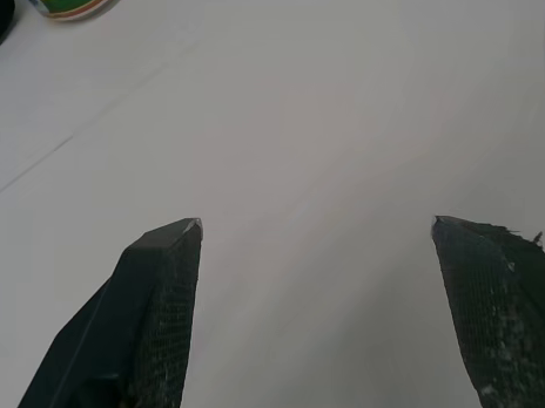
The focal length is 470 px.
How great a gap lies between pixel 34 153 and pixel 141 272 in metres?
0.220

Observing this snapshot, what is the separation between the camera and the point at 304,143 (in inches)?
8.26

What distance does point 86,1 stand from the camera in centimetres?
29.4

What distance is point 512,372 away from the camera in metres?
0.069

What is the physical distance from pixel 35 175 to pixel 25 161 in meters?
0.015

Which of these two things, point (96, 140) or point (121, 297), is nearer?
point (121, 297)

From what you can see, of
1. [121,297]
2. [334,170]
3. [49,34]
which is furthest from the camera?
[49,34]

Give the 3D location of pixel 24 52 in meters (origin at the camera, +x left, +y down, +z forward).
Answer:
(0.165, -0.101, 0.305)

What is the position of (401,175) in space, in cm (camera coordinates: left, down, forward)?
(-5.2, -1.2, 18.8)

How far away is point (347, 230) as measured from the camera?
0.592 feet

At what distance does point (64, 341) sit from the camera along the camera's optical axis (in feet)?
0.213

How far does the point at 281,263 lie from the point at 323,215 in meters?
0.027

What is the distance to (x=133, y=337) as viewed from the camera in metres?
0.062

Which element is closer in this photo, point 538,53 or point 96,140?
point 538,53

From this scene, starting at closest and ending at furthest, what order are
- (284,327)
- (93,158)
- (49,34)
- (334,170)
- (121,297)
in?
(121,297)
(284,327)
(334,170)
(93,158)
(49,34)

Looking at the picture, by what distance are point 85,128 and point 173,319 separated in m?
0.209

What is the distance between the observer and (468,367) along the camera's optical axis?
8.6 centimetres

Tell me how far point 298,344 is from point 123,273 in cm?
9.0

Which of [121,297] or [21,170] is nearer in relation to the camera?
[121,297]

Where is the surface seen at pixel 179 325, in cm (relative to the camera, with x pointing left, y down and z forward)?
(1.6, 2.1, 8.1)

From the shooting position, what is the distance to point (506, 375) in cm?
7.1

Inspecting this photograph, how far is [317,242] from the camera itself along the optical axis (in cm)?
18.1

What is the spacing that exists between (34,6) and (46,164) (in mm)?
123
